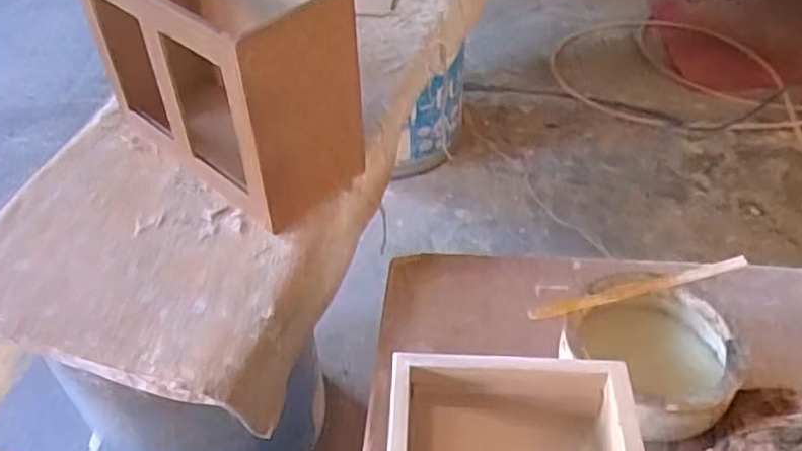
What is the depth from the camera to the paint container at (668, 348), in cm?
57.0
